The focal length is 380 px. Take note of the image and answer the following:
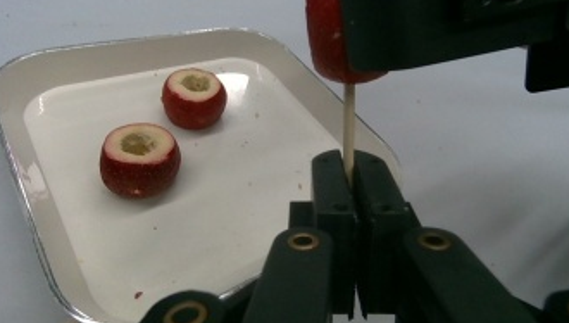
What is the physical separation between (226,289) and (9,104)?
0.413 ft

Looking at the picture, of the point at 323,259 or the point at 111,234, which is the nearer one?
the point at 323,259

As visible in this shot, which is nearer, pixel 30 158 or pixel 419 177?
pixel 30 158

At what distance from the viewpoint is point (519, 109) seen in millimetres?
285

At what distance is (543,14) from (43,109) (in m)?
0.198

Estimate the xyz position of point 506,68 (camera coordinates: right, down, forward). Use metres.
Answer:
(0.205, -0.086, 0.332)

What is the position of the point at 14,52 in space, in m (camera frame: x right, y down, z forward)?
(-0.144, -0.058, 0.208)

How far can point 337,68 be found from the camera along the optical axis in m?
0.075

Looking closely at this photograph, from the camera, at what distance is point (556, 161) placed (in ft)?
0.807

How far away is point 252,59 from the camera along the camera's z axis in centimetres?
24.4

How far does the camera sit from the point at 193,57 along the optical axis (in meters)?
0.228

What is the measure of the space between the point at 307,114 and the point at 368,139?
1.64 inches

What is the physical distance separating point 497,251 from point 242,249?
12.7 cm

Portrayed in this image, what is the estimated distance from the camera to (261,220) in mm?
163

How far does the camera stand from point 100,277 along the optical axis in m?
0.134

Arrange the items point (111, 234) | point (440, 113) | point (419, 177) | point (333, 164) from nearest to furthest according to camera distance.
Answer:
1. point (333, 164)
2. point (111, 234)
3. point (419, 177)
4. point (440, 113)

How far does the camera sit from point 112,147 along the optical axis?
0.485ft

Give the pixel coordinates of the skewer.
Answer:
(349,132)
